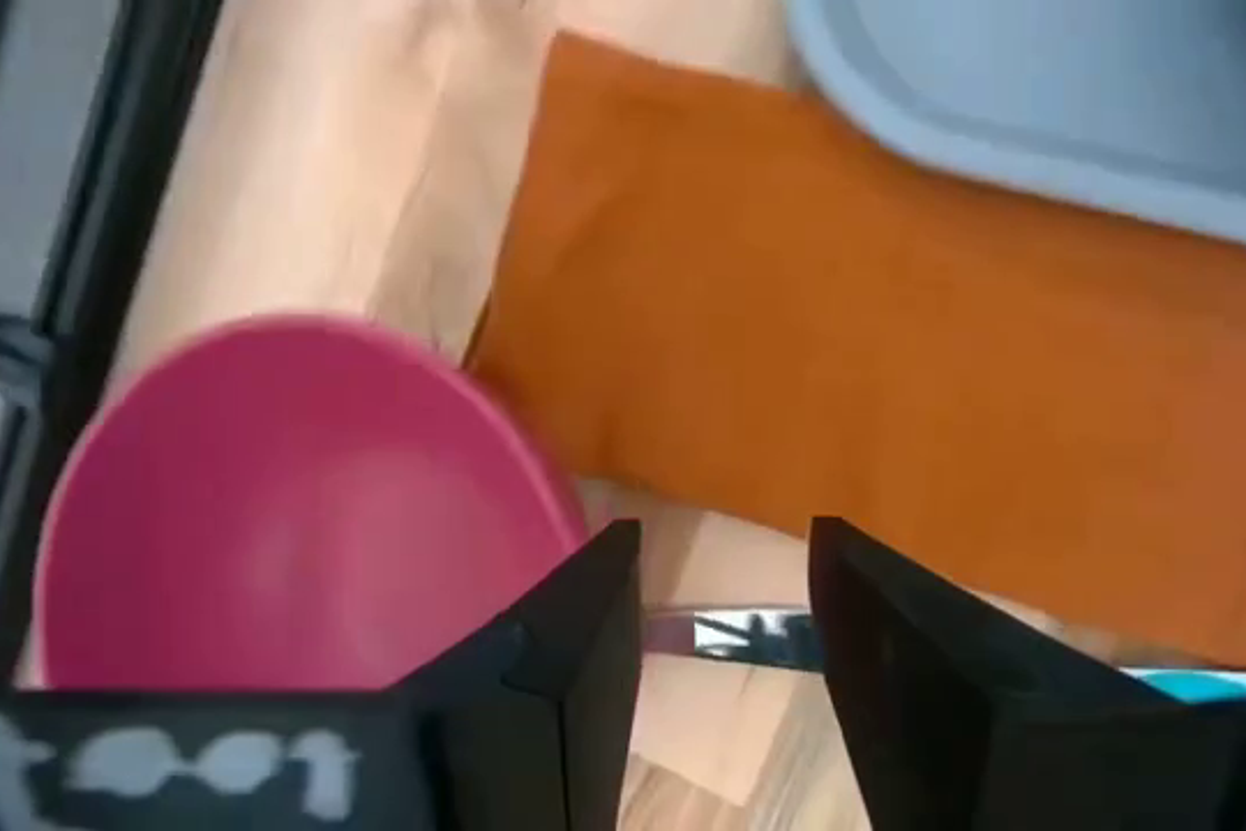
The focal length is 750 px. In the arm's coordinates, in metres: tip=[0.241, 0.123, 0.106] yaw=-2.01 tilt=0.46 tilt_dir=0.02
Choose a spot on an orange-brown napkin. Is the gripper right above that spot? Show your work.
Orange-brown napkin: pixel (813, 331)
Where the gripper would land: (780, 510)
Error right in the picture: about 0.010 m
Error up in the picture: about 0.052 m
Picture right, in the arm's axes = (cos(yaw), sin(yaw)) = (cos(-2.01), sin(-2.01)) = (-0.425, -0.905)
Picture up, in the arm's axes = (-sin(yaw), cos(yaw)) = (0.905, -0.425)
Move = error right * picture right + error up * picture up = 0.010 * (-0.425, -0.905) + 0.052 * (0.905, -0.425) = (0.043, -0.031) m
Goal = tip + move = (0.241, 0.123) + (0.043, -0.031) = (0.284, 0.092) m
Length of the move = sqrt(0.043^2 + (-0.031)^2) = 0.053 m
Lined up (within 0.02 m)? 0.053 >= 0.02, so no
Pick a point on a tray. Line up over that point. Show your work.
Tray: pixel (1157, 111)
Where the gripper would land: (780, 510)
Error right in the picture: about 0.100 m
Error up in the picture: about 0.107 m
Picture right, in the arm's axes = (cos(yaw), sin(yaw)) = (cos(-2.01), sin(-2.01)) = (-0.425, -0.905)
Picture up, in the arm's axes = (-sin(yaw), cos(yaw)) = (0.905, -0.425)
Move = error right * picture right + error up * picture up = 0.100 * (-0.425, -0.905) + 0.107 * (0.905, -0.425) = (0.054, -0.136) m
Goal = tip + move = (0.241, 0.123) + (0.054, -0.136) = (0.295, -0.013) m
Length of the move = sqrt(0.054^2 + (-0.136)^2) = 0.146 m
Lined up before moving (within 0.02 m)? 0.146 >= 0.02, so no
